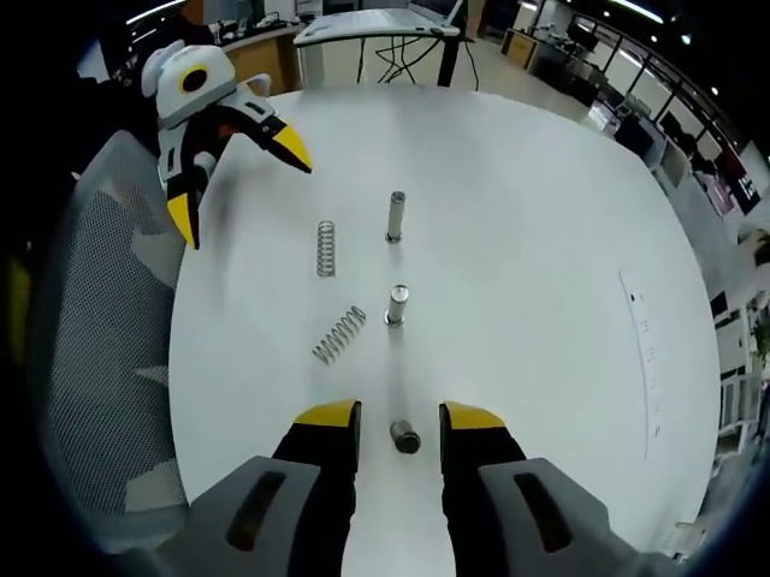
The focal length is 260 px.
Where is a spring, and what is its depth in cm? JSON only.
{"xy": [349, 325], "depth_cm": 21.0}
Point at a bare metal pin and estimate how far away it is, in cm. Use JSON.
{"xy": [397, 198], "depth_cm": 18.9}
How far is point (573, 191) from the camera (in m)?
0.31
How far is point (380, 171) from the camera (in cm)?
27.8
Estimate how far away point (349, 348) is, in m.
0.20
